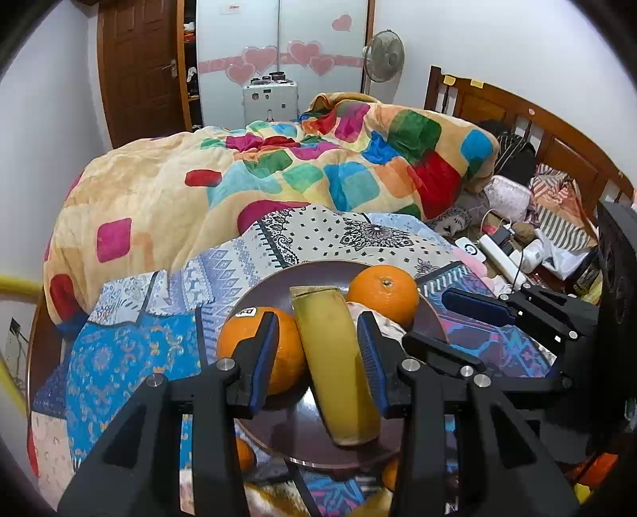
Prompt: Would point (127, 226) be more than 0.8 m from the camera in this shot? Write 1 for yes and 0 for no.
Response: 0

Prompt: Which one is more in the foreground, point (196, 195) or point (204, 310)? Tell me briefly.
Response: point (204, 310)

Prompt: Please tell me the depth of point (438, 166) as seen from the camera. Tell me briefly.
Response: The camera is 0.519 m from point (438, 166).

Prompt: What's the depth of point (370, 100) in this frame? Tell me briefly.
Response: Point (370, 100) sits about 0.826 m away.

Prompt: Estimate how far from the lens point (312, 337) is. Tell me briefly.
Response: Close to 0.146 m.

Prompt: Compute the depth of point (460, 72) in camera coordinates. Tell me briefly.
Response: 0.964 m from the camera.

